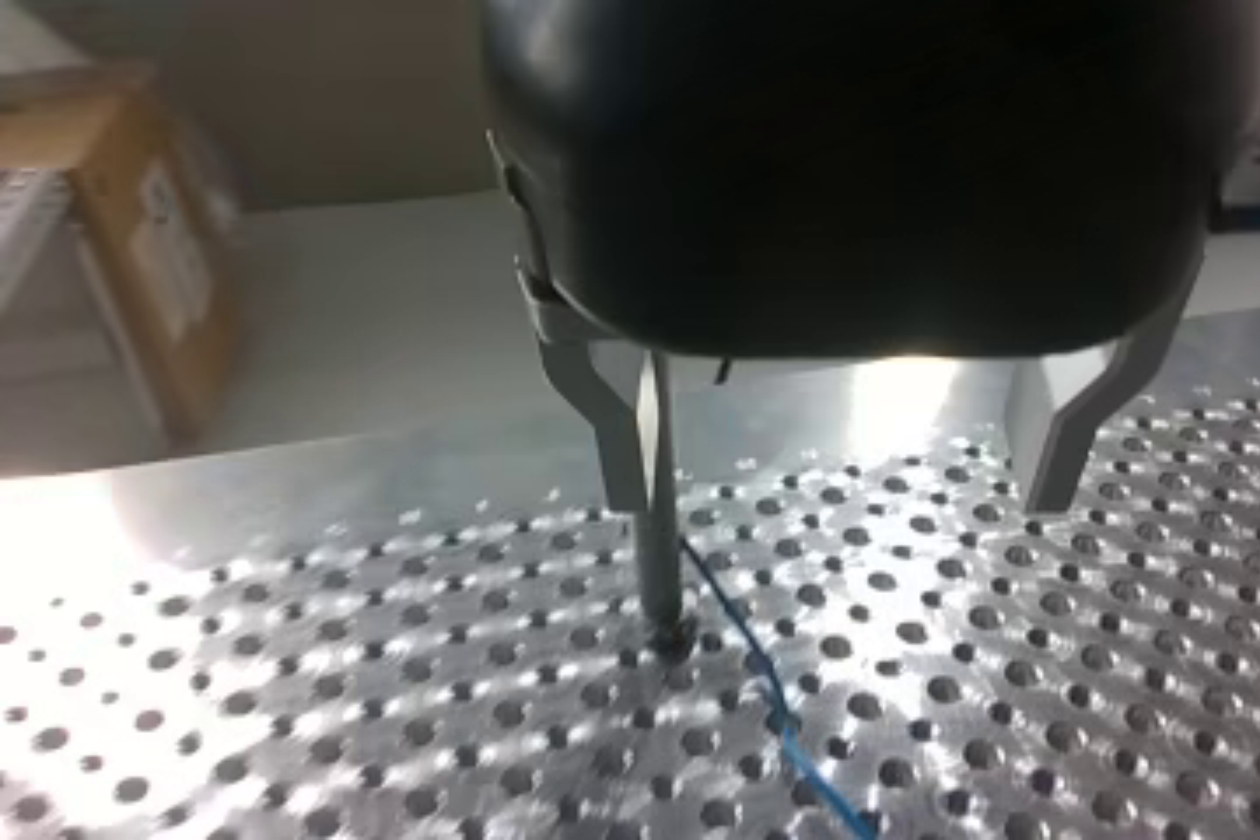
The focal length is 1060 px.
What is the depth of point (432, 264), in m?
2.07
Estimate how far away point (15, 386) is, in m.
1.32
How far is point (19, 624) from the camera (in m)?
0.27
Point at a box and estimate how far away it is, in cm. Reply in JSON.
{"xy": [85, 117], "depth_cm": 139.6}
